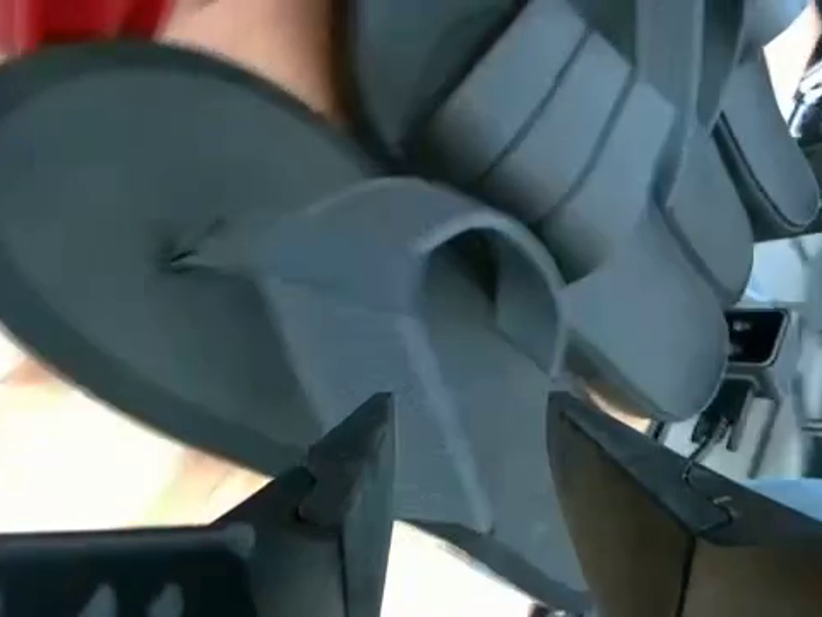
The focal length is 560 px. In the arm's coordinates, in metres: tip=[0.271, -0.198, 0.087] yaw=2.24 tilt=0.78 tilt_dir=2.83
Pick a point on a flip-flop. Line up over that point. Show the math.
Flip-flop: at (298, 326)
Going straight down, the gripper lands at: (312, 389)
Offset right in the image ≈ -0.017 m
Offset up in the image ≈ 0.017 m
Image right, in the arm's axes = (cos(yaw), sin(yaw)) = (cos(2.24), sin(2.24)) = (-0.620, 0.784)
Image up, in the arm's axes = (-sin(yaw), cos(yaw)) = (-0.784, -0.620)
Move = offset right × image right + offset up × image up = -0.017 × (-0.620, 0.784) + 0.017 × (-0.784, -0.620) = (-0.003, -0.024) m
New position = tip + move = (0.271, -0.198) + (-0.003, -0.024) = (0.268, -0.222) m
Length of the move = √((-0.003)² + (-0.024)²) = 0.024 m
Lined up to begin with (within 0.02 m)? 0.024 ≥ 0.02, so no
